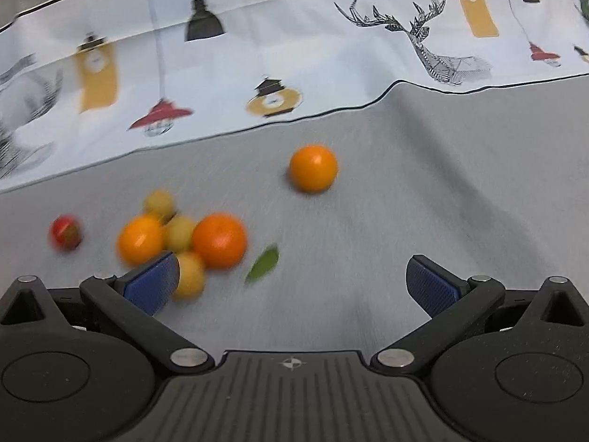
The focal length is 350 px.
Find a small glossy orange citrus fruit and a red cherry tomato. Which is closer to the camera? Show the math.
Small glossy orange citrus fruit: pixel (219, 236), depth ~ 22.6 cm
Red cherry tomato: pixel (65, 235), depth ~ 25.0 cm
Compare the depths: 22.6 < 25.0
Closer to the camera: small glossy orange citrus fruit
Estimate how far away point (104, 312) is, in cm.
6.9
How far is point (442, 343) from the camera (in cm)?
6.0
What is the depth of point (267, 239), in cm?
25.5
